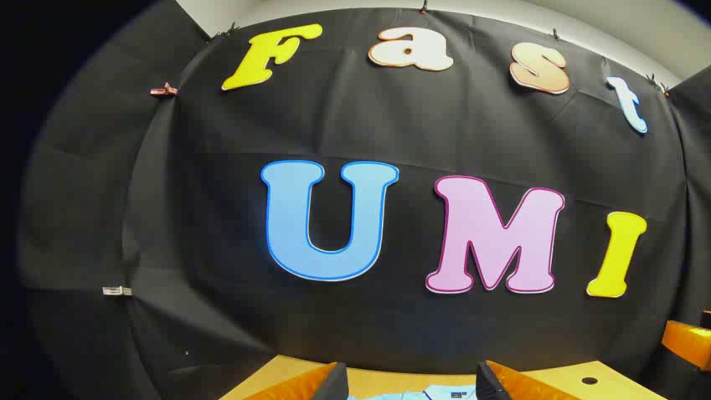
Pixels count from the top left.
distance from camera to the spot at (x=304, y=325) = 0.64 m
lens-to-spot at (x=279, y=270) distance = 0.63 m
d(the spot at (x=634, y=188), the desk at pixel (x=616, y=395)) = 0.69 m
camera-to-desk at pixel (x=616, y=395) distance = 0.24 m
